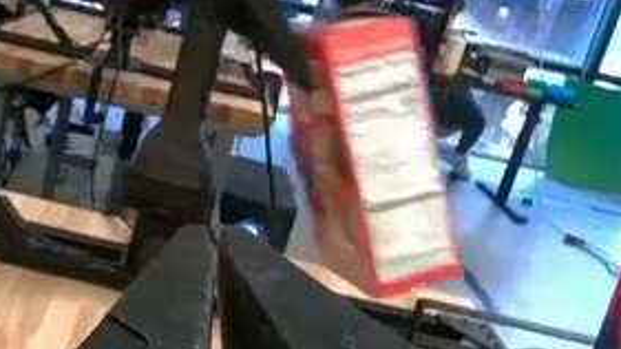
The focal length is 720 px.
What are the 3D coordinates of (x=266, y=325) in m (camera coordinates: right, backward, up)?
(-0.005, -0.079, -0.016)

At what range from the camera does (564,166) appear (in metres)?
4.646

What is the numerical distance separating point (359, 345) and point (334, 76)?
25.2cm

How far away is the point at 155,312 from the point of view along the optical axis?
7.5cm

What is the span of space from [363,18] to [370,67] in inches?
0.94

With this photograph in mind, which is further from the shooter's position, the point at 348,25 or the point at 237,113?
the point at 237,113

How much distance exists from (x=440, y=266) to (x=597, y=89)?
4490 mm

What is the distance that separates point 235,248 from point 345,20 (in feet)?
0.776

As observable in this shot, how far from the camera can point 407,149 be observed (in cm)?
32.5

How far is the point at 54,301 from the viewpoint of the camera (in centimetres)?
66.1

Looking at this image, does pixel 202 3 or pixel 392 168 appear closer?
pixel 392 168

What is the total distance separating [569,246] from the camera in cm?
448.7

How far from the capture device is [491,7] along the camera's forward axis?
4413 millimetres

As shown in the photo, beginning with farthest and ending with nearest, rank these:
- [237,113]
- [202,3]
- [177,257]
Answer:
[237,113] → [202,3] → [177,257]

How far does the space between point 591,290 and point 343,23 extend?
3870 millimetres

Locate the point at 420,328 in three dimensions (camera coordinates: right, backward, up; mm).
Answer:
(113, -827, -165)

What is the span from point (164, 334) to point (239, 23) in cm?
30.5

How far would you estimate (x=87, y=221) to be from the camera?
0.854 meters

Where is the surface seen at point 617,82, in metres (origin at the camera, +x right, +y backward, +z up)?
(1.762, -4.668, 0.549)

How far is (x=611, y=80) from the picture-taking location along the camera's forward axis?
4.678 metres

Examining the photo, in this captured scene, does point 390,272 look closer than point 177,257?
No

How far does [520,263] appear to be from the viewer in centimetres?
396.6

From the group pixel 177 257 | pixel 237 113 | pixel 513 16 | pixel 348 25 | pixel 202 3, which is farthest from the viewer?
pixel 513 16
